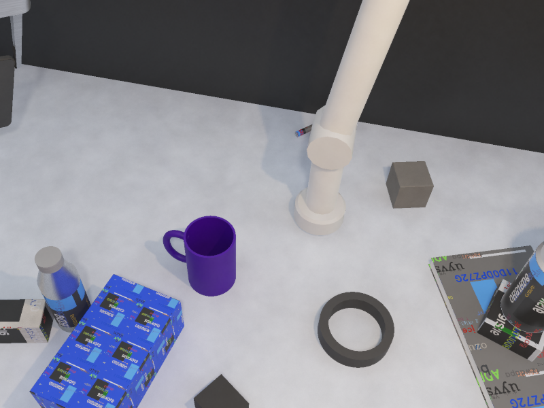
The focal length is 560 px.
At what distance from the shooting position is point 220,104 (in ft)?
3.459

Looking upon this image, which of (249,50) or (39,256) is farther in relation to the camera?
(249,50)

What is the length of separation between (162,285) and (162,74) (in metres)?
0.440

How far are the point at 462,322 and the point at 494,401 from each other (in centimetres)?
10.9

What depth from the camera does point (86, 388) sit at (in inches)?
24.90

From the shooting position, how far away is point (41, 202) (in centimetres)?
88.5

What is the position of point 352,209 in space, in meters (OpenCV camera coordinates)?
(0.130, 0.009, 0.906)

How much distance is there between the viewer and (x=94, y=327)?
2.232 ft

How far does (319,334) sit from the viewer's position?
74.9 centimetres

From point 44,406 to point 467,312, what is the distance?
0.555 meters

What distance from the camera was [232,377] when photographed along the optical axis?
719 millimetres

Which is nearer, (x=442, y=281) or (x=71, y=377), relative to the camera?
(x=71, y=377)

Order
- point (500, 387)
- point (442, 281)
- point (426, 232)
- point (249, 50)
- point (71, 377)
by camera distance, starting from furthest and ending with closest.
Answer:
point (249, 50) → point (426, 232) → point (442, 281) → point (500, 387) → point (71, 377)

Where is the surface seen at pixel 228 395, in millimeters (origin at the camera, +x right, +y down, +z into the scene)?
(-52, 229, 675)

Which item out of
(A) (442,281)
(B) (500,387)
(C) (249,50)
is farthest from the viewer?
(C) (249,50)

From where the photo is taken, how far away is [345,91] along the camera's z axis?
0.672 m

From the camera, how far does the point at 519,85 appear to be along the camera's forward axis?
91.7 centimetres

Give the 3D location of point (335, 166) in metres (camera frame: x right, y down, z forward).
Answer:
(0.085, -0.050, 0.755)

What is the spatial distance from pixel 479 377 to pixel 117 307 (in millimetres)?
470

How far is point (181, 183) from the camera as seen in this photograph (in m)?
0.924

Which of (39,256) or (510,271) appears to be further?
(510,271)

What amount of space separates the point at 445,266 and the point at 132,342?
45.3cm

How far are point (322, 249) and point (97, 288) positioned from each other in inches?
13.05
